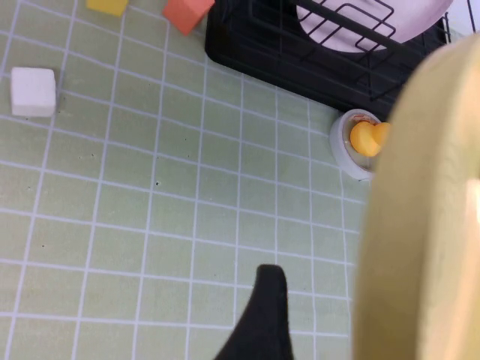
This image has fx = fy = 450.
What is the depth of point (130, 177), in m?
0.444
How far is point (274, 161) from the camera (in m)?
0.539
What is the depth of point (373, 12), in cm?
57.7
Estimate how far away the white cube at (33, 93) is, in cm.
39.5
